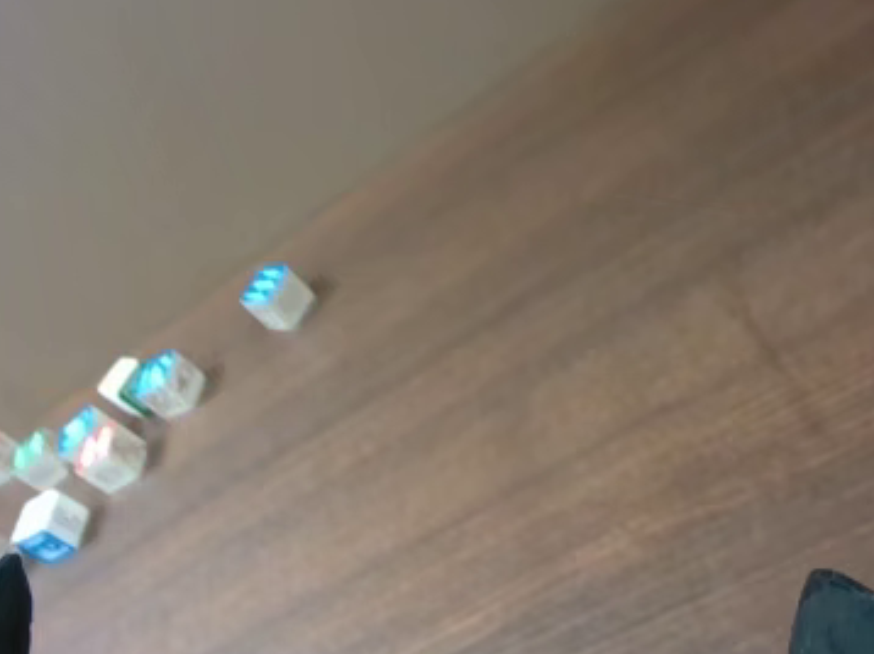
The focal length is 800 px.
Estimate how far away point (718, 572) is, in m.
0.252
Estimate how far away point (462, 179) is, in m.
0.513
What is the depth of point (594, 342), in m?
0.349
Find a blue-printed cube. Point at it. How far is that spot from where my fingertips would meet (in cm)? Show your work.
Where the fingertips would meet: at (410, 608), depth: about 9.5 cm
Blue-printed cube: at (277, 298), depth: about 50.8 cm
Forward = object depth - fingertip depth = 50.8 - 9.5 = 41.3 cm
Right of the fingertips: about -8.7 cm
Down from the fingertips: about -4.7 cm
Distance = sqrt(forward^2 + right^2 + down^2) = sqrt(41.3^2 + (-8.7)^2 + (-4.7)^2) = 42.5 cm
